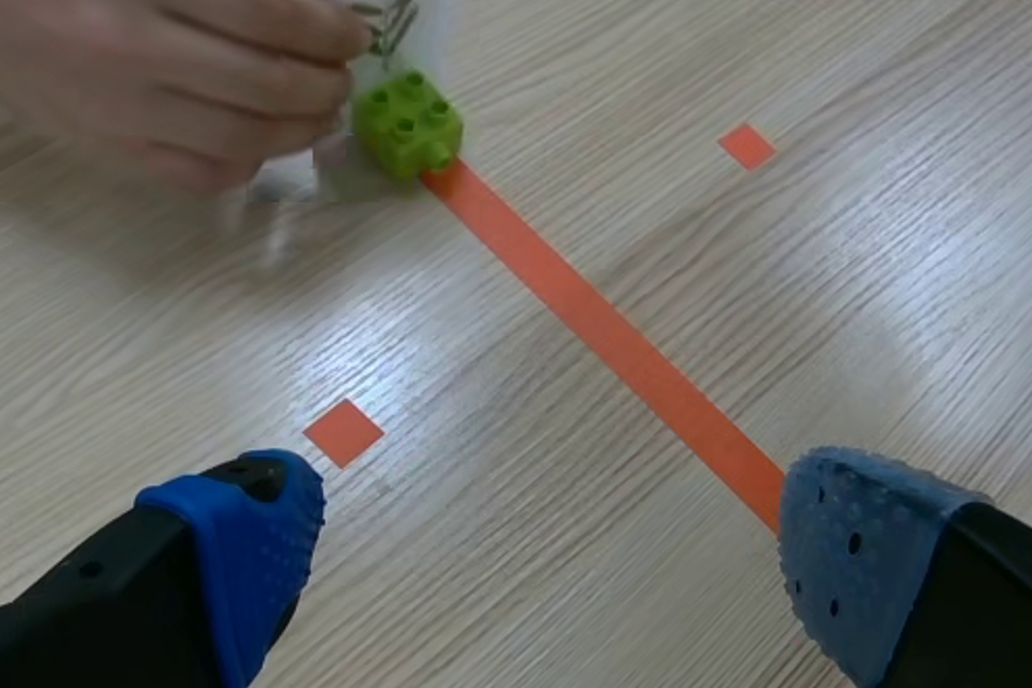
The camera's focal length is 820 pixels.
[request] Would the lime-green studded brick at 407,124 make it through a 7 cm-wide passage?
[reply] Yep
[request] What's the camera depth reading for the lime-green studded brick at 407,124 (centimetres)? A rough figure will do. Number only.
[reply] 31
